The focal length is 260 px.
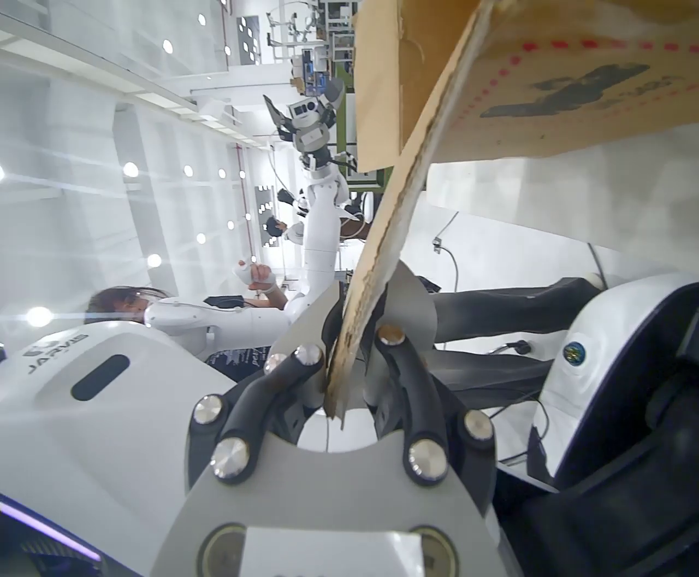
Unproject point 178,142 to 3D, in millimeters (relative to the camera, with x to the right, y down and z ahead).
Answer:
(-3196, -2879, 5182)

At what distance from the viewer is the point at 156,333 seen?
37.2cm

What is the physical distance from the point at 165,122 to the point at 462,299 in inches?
247.67

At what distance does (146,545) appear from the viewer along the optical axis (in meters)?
0.210

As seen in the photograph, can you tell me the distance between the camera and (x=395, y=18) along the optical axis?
0.253 m

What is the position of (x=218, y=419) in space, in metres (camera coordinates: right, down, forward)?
(-0.032, 0.037, 0.071)

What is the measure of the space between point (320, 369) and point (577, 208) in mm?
315

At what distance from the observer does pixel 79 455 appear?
0.217 metres

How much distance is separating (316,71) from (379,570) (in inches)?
268.45

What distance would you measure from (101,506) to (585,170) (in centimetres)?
53.6

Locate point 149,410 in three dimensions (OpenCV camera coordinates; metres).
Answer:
(-0.200, 0.135, 0.276)

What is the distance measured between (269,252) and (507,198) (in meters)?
7.082

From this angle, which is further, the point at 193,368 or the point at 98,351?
the point at 193,368

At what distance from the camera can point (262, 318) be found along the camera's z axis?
0.565 meters

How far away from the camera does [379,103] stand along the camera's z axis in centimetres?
30.9

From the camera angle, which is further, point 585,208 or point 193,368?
point 193,368

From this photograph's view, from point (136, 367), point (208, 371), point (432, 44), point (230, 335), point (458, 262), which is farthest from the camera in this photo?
point (458, 262)

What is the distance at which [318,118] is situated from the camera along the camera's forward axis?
0.486 m

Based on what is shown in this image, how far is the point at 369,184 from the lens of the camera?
6.150 feet

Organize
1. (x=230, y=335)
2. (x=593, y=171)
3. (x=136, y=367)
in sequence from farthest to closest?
1. (x=230, y=335)
2. (x=136, y=367)
3. (x=593, y=171)

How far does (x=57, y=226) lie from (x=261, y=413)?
4.795 meters

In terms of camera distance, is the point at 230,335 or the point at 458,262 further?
the point at 458,262

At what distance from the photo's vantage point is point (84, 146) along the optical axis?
341.1 centimetres
